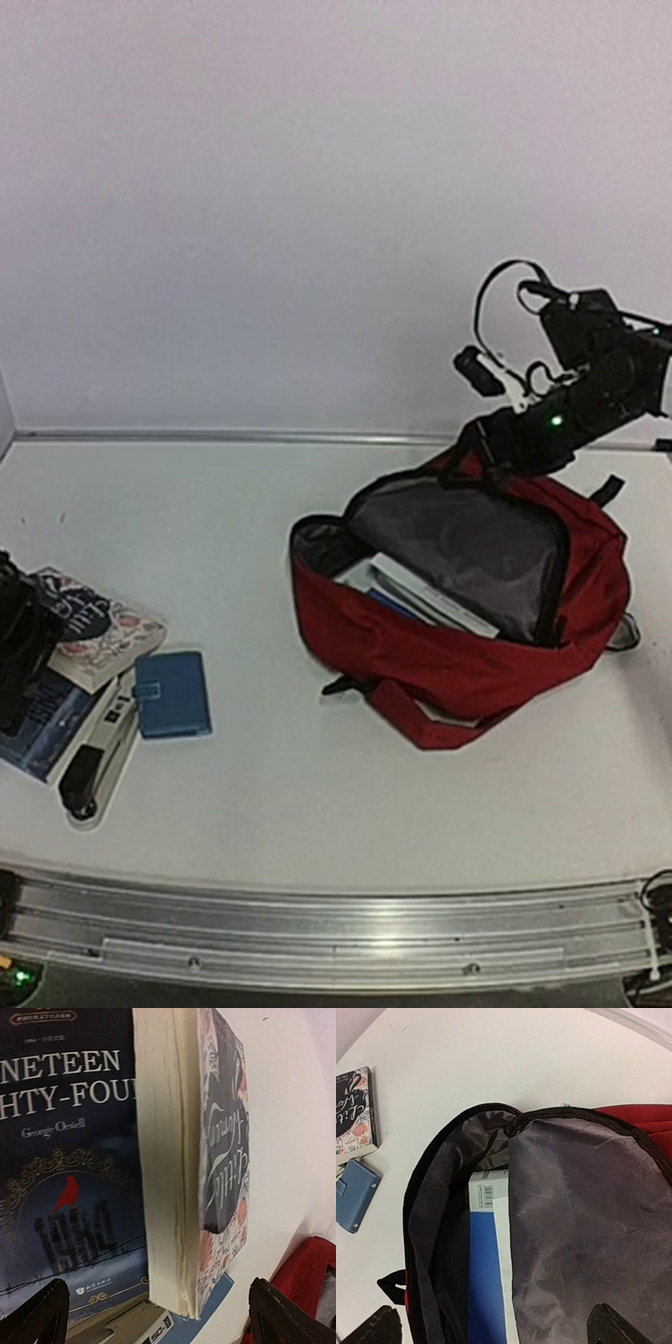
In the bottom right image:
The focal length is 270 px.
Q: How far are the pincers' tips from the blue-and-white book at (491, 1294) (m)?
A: Around 0.200 m to the blue-and-white book at (491, 1294).
